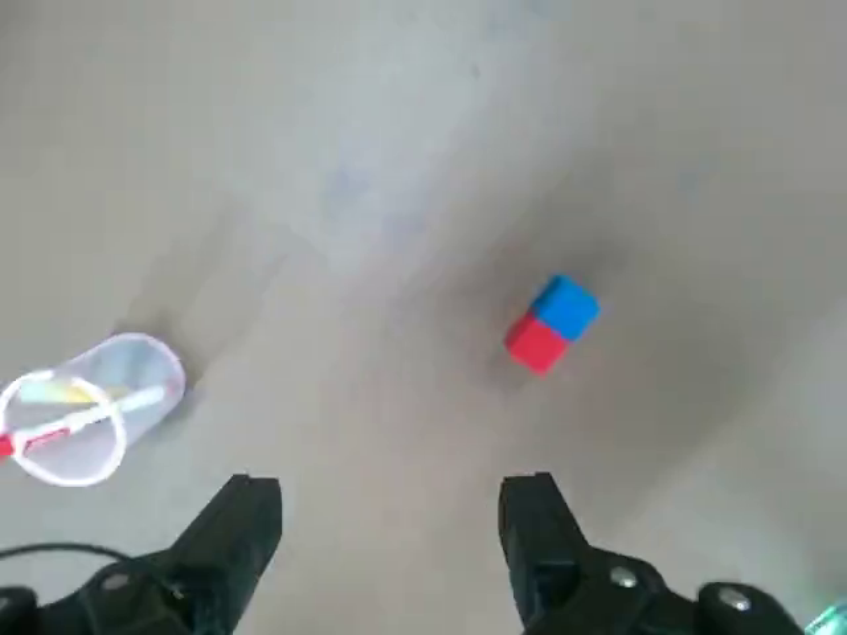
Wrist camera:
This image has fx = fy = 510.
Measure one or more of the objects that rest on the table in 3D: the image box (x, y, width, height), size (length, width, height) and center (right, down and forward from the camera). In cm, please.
blue cube: [532, 275, 68, 66], [3.8, 3.8, 3.6], [11.2, -1.0, 40.6] cm
red cube: [506, 311, 62, 63], [3.8, 3.5, 3.5], [8.9, 1.8, 41.5] cm

